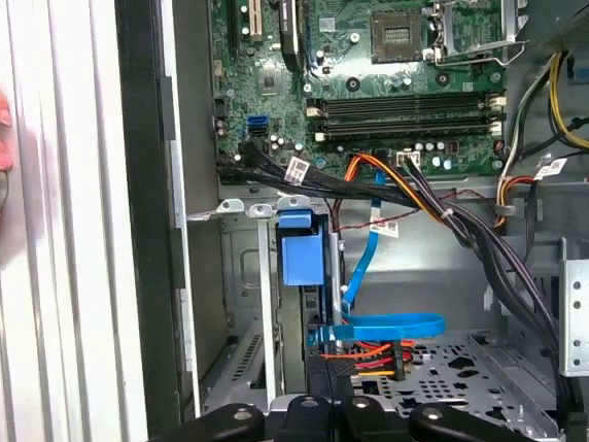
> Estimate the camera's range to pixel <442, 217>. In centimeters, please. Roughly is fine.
30
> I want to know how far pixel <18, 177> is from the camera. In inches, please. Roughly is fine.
16
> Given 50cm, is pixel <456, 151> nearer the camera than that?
Yes
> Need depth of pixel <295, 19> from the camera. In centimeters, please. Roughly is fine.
28
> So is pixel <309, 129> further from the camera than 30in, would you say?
No
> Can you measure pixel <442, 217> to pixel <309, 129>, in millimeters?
131
